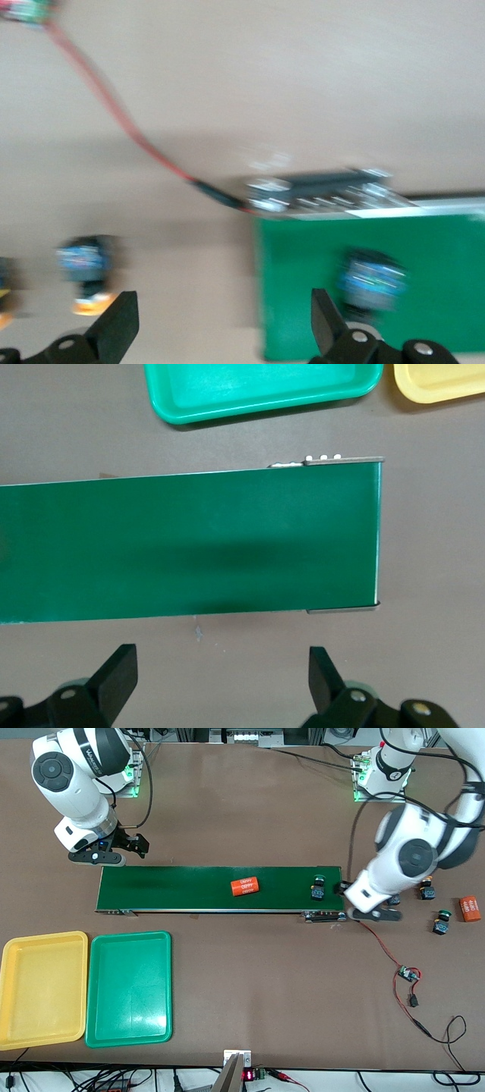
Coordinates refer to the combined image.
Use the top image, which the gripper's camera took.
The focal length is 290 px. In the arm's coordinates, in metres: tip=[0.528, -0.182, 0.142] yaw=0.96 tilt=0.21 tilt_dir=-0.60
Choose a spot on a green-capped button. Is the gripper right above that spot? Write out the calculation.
Green-capped button: pixel (370, 281)
Spot straight below the gripper: (234, 204)
Gap right in the image ≈ 0.119 m
Gap up in the image ≈ -0.048 m
Image right, in the arm's axes = (cos(yaw), sin(yaw)) = (cos(0.96), sin(0.96)) = (0.574, 0.819)
Image up, in the arm's axes = (-sin(yaw), cos(yaw)) = (-0.819, 0.574)
Move = gap right * image right + gap up * image up = 0.119 * (0.574, 0.819) + (-0.048) * (-0.819, 0.574) = (0.108, 0.070) m
Target = tip + move = (0.528, -0.182) + (0.108, 0.070) = (0.636, -0.112) m
Length of the move = sqrt(0.108^2 + 0.070^2) = 0.129 m
Lined up (within 0.02 m)? 0.129 >= 0.02, so no
